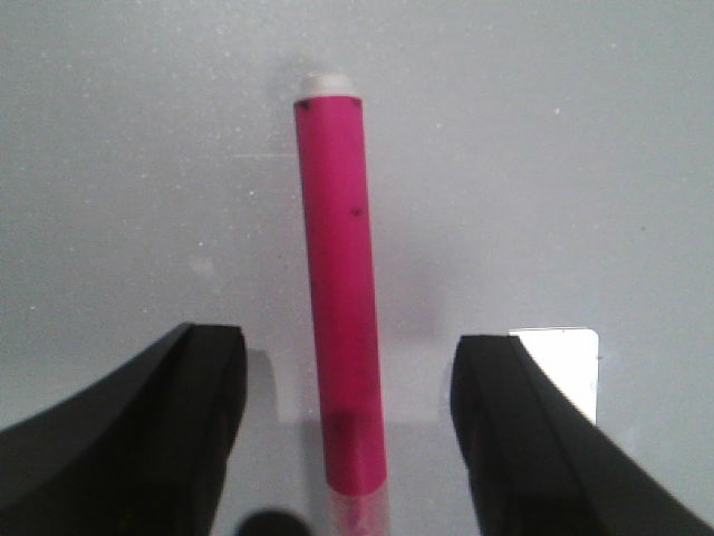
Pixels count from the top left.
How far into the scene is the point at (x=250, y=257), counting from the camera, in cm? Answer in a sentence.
The point at (x=250, y=257) has a depth from the camera of 13.8cm.
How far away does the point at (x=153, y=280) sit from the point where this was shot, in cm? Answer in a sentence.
The distance between the lens and the point at (x=153, y=280) is 13.7cm.
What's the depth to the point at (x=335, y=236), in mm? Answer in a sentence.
In camera coordinates, the point at (x=335, y=236) has a depth of 124mm.
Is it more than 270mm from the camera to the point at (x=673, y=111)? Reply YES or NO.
NO
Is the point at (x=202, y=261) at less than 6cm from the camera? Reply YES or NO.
NO
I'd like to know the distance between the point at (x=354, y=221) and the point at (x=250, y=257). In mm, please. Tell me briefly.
Straight-line distance, the point at (x=354, y=221) to the point at (x=250, y=257): 31mm.
